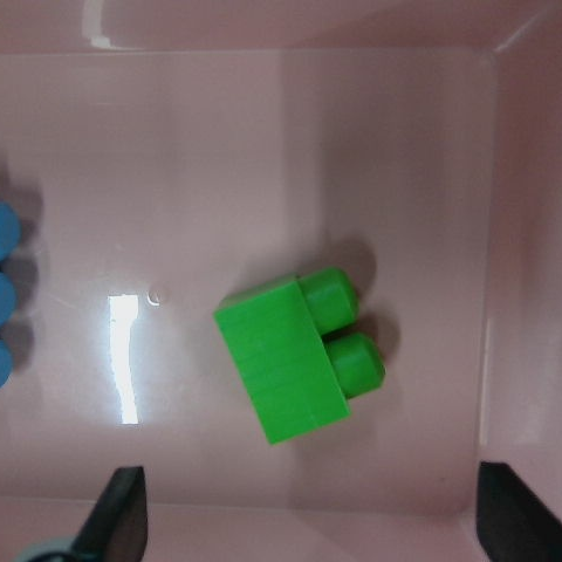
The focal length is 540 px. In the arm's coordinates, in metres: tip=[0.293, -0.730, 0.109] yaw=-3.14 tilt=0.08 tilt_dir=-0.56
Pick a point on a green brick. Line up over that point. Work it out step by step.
Green brick: pixel (294, 358)
Spot straight below the gripper: (308, 405)
Offset right in the picture ≈ -0.006 m
Offset up in the picture ≈ 0.021 m
Picture right, in the arm's axes = (cos(yaw), sin(yaw)) = (cos(-3.14), sin(-3.14)) = (-1.000, -0.002)
Picture up, in the arm's axes = (-sin(yaw), cos(yaw)) = (0.002, -1.000)
Move = offset right × picture right + offset up × picture up = -0.006 × (-1.000, -0.002) + 0.021 × (0.002, -1.000) = (0.006, -0.021) m
Goal = tip + move = (0.293, -0.730) + (0.006, -0.021) = (0.299, -0.751) m
Distance to move = √(0.006² + (-0.021)²) = 0.022 m
Lined up before moving (within 0.02 m)? 0.022 ≥ 0.02, so no
